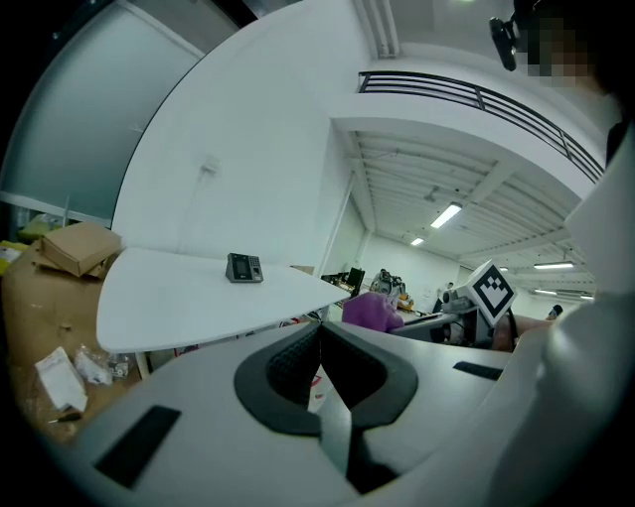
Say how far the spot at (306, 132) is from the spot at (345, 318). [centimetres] 152.9 cm
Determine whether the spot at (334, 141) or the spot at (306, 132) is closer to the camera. the spot at (306, 132)
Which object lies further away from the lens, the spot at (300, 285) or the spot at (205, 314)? the spot at (300, 285)
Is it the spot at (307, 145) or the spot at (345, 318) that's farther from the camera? the spot at (307, 145)
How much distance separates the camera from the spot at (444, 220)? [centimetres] 239.1 cm
